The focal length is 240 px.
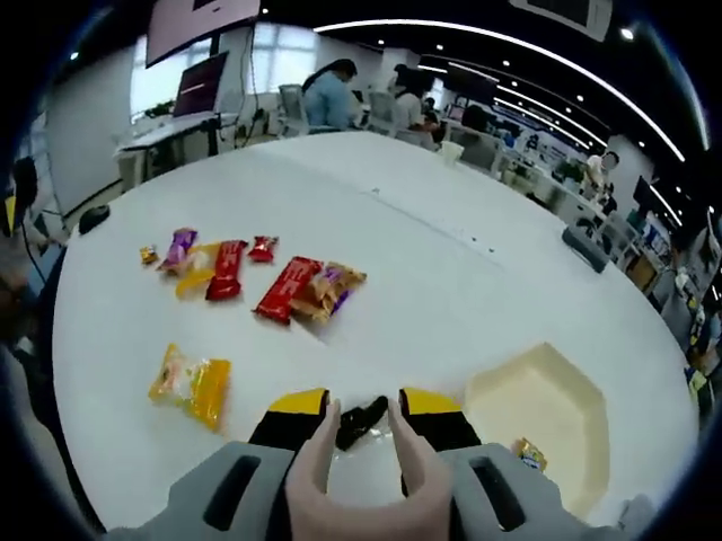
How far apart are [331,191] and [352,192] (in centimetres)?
3.9

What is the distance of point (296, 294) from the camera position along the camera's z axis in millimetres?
202

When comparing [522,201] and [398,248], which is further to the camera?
[522,201]

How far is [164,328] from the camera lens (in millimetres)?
161

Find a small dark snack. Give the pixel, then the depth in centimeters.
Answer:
[361,419], 13.2 centimeters

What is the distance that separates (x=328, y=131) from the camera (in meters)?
1.541

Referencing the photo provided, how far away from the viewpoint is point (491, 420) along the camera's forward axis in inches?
5.87

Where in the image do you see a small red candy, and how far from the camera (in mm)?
(263, 246), 247 mm

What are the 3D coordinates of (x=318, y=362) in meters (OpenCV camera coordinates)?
(-0.036, 0.064, 0.176)

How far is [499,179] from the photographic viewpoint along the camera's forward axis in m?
1.602

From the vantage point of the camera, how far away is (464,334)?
0.217m

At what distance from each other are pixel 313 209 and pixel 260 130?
4951 mm

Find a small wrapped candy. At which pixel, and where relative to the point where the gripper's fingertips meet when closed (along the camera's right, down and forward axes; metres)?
(526,454), offset (0.118, 0.085, -0.009)

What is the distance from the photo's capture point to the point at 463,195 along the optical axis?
0.505 metres

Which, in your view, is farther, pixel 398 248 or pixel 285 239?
pixel 398 248

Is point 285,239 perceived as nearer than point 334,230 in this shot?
Yes

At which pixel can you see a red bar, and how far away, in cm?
(285, 287), 20.7 cm

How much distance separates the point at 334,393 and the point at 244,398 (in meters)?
0.067

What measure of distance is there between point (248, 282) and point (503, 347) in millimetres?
269

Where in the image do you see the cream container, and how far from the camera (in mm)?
[542,419], 147 mm

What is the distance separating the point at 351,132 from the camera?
890 mm

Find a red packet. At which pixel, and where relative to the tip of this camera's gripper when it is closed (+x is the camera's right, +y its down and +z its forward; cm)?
(227,271), offset (-14.7, -6.4, 8.1)

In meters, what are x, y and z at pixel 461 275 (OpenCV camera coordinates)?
(0.122, -0.005, 0.283)
